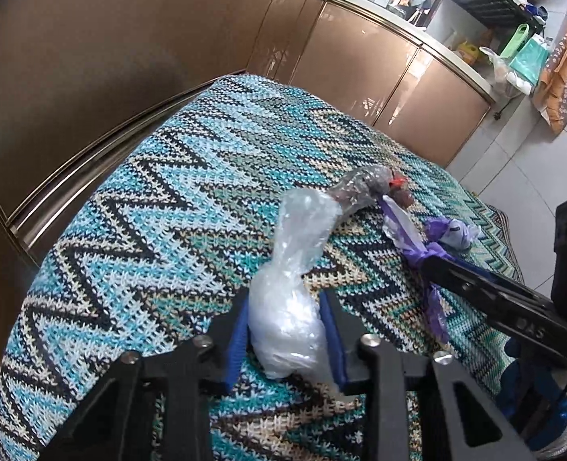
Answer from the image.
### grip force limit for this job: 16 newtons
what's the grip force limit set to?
the grip force limit is 16 newtons.

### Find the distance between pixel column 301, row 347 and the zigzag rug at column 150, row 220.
110 mm.

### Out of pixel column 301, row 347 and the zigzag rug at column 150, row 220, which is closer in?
Pixel column 301, row 347.

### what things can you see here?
a zigzag patterned cloth, some clear and purple crumpled plastic, black gripper fingers, part of another robot arm, shiny brown cabinet panels and some bags hanging in the background.

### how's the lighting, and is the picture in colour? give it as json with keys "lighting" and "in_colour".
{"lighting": "bright enough to see clearly", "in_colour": true}

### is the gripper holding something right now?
yes, it looks like it

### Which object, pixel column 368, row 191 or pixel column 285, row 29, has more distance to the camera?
Pixel column 285, row 29.

